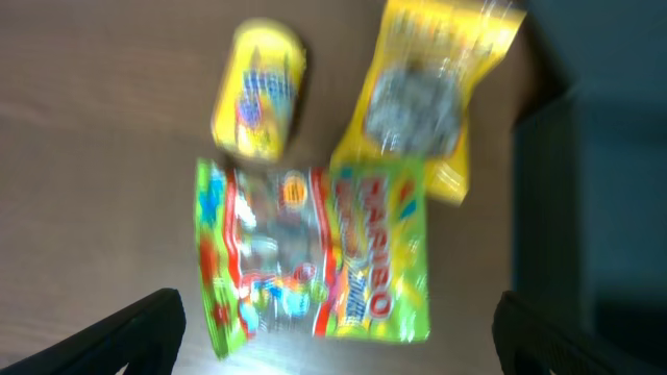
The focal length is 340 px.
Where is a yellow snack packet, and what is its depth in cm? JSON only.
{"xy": [445, 38], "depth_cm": 28.0}
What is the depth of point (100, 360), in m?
0.066
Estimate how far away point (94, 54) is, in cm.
30.8
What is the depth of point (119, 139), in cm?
29.6
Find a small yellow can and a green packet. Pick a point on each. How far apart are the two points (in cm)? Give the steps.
Small yellow can: at (251, 121), depth ≈ 24.3 cm
Green packet: at (311, 234), depth ≈ 26.4 cm
Difference in the image plane ≈ 9.4 cm
Depth difference = 26.4 - 24.3 = 2.1 cm
Total distance = √(difference in the image plane² + depth difference²) = √(9.4² + 2.1²) = 9.6 cm
